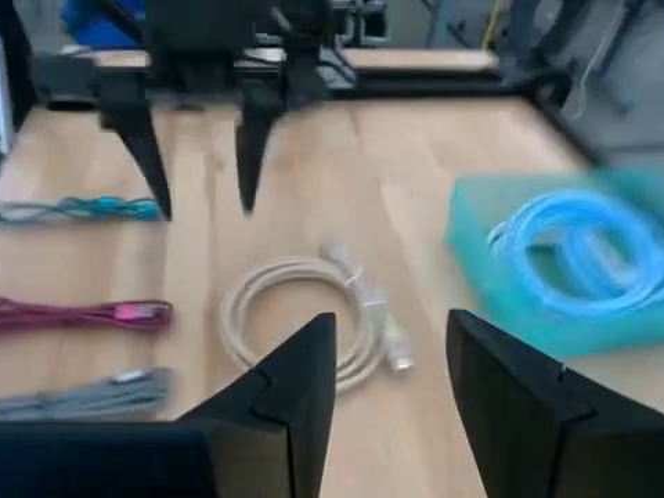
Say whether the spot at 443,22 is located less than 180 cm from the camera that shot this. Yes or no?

No.

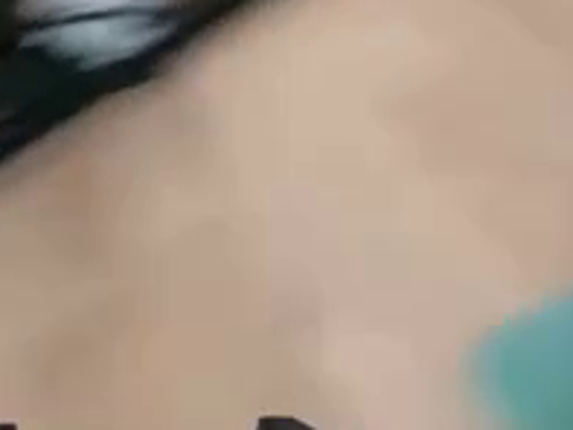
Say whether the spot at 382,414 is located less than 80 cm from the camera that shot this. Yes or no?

Yes.

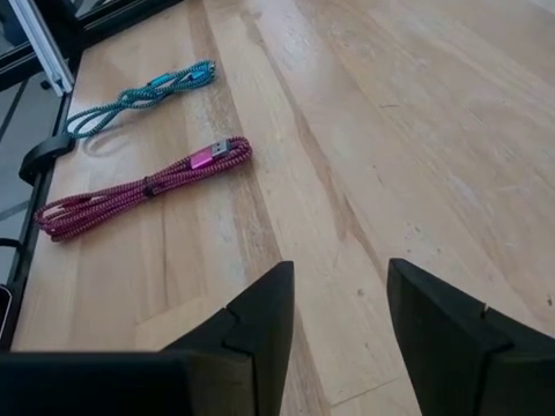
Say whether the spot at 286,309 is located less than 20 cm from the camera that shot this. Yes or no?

Yes.

